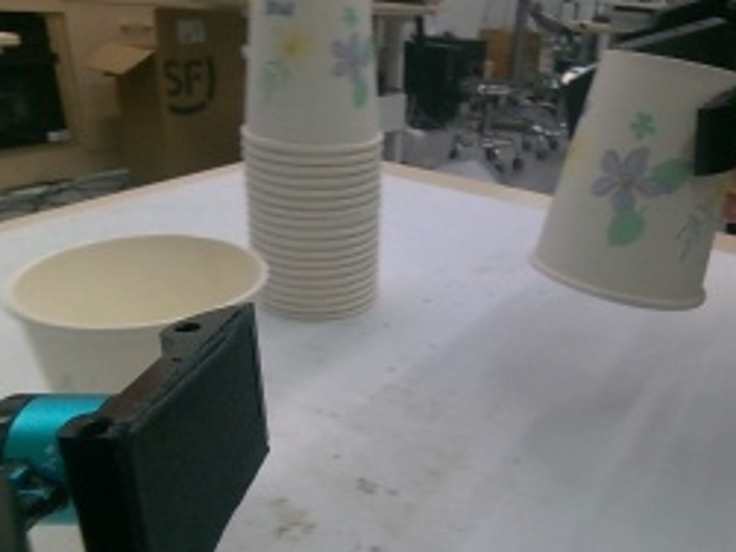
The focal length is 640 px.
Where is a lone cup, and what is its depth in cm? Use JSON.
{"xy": [130, 295], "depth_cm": 22.2}
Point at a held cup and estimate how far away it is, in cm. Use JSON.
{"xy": [634, 180], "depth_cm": 21.5}
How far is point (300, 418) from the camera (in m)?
0.271
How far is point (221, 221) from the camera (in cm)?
47.1
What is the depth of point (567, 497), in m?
0.241
